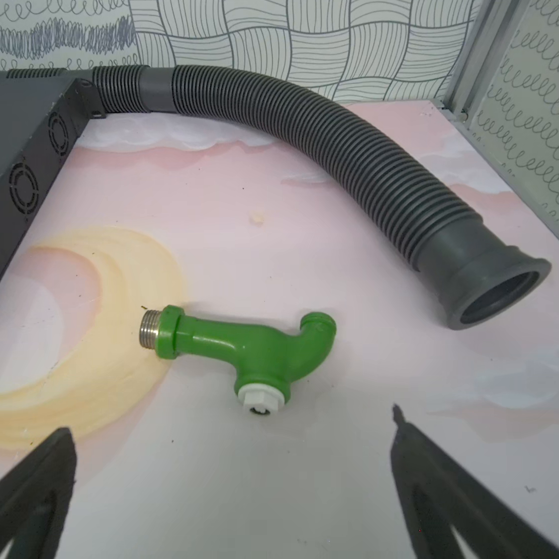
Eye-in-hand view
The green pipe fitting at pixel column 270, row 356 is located 7 centimeters from the end effector's fingertips.
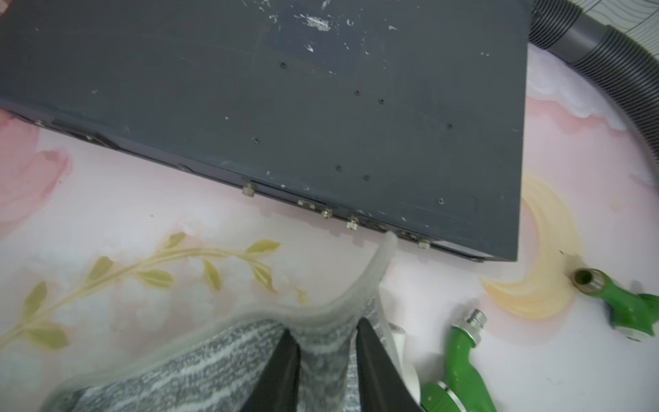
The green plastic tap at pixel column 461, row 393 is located 18 centimeters from the end effector's fingertips.
